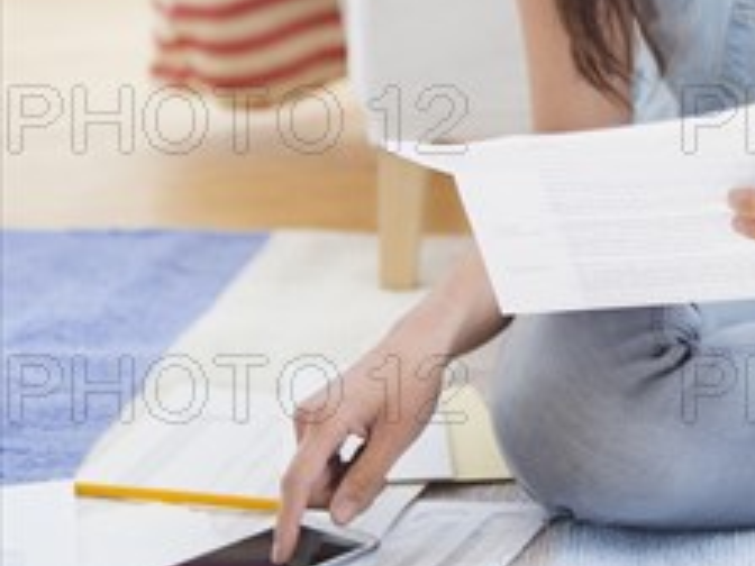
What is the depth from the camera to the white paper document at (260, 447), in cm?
271.8
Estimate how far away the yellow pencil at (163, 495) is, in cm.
264.2
